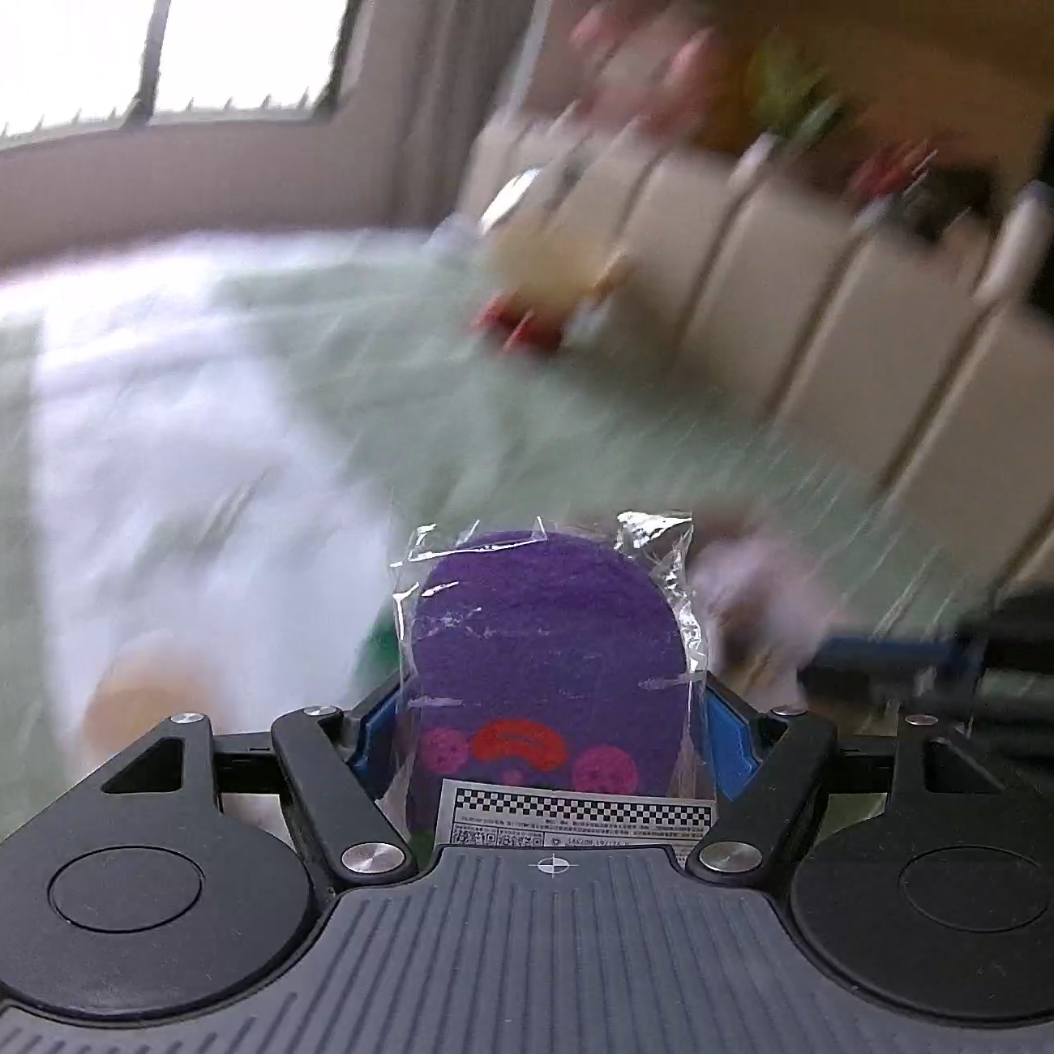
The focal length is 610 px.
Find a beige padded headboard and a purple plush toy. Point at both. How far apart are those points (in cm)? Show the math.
Beige padded headboard: at (983, 418), depth ≈ 55.9 cm
Purple plush toy: at (550, 664), depth ≈ 12.6 cm
Gap across the image ≈ 52.0 cm
Depth gap = 55.9 - 12.6 = 43.3 cm
Distance = √(gap across the image² + depth gap²) = √(52.0² + 43.3²) = 67.7 cm
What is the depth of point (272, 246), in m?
1.031
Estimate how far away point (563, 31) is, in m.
1.047
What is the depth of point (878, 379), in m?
0.659
